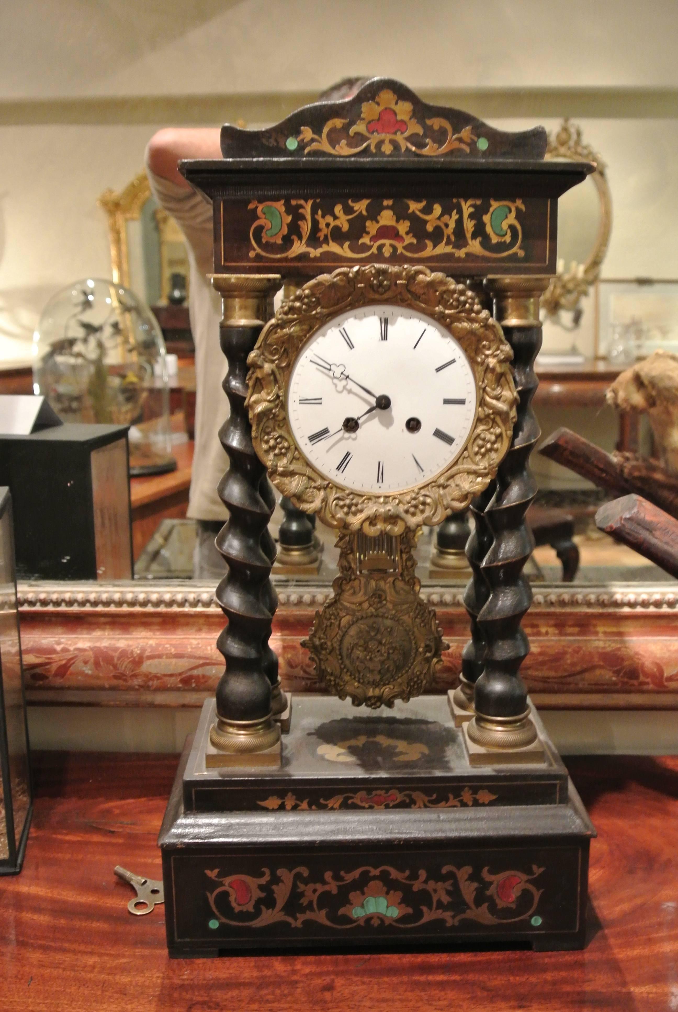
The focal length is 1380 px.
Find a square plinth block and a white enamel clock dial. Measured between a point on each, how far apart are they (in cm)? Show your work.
Square plinth block: at (372, 840), depth ~ 80.2 cm
White enamel clock dial: at (382, 400), depth ~ 77.7 cm
Gap across the image ~ 25.5 cm
Depth gap = 80.2 - 77.7 = 2.5 cm
Distance = sqrt(gap across the image**2 + depth gap**2) = sqrt(25.5**2 + 2.5**2) = 25.6 cm
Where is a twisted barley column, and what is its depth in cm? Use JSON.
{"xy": [246, 537], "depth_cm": 80.3}
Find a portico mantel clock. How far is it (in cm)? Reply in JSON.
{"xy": [378, 466], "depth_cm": 78.7}
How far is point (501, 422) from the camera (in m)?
0.780
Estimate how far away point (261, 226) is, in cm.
77.0
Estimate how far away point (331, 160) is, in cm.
75.4
